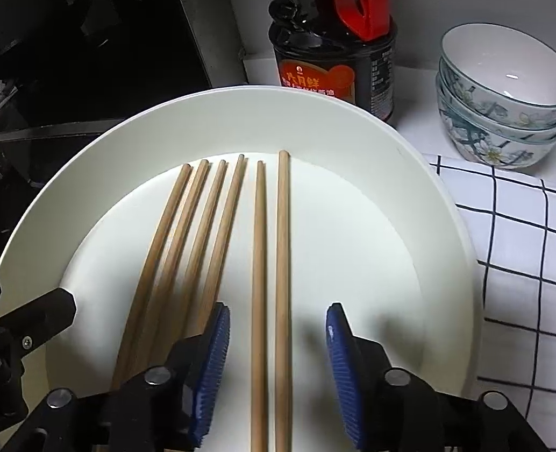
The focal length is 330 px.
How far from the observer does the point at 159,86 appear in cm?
31.6

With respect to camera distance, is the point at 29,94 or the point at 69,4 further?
the point at 29,94

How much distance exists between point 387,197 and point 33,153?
0.536 m

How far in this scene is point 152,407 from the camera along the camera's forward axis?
64 millimetres

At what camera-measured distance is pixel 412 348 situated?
159 millimetres

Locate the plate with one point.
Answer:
[28, 243]

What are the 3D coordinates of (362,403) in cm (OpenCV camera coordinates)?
(2.1, 4.3, 7.1)

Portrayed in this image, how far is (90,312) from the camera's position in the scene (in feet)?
0.679

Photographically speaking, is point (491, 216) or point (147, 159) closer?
point (491, 216)

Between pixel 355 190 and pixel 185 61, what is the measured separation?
202mm

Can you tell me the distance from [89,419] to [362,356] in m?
0.078

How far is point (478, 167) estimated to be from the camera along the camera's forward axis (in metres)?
0.227

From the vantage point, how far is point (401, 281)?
7.12 inches

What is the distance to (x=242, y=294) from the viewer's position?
0.196m

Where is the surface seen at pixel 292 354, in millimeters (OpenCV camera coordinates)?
(8, 69, 170)

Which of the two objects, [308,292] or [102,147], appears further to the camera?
[102,147]

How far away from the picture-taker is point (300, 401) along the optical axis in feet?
0.506

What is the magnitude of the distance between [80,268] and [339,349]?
0.728ft
